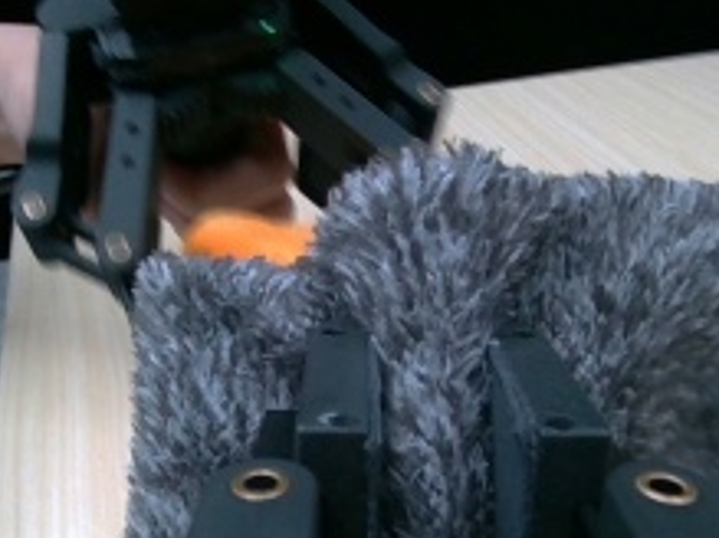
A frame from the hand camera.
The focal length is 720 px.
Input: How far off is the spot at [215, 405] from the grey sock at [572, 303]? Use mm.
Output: Roughly 49 millimeters.
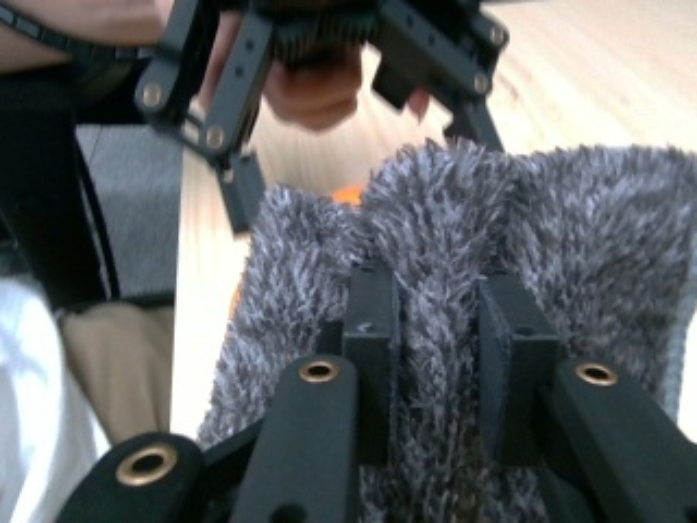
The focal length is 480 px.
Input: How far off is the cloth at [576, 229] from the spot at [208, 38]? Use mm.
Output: Roughly 138 millimeters.
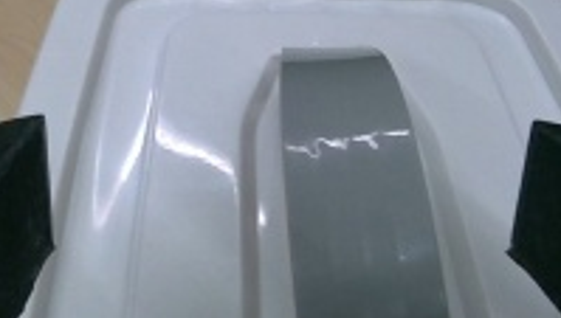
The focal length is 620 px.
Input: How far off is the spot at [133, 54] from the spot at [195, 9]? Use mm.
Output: Roughly 28 millimeters.
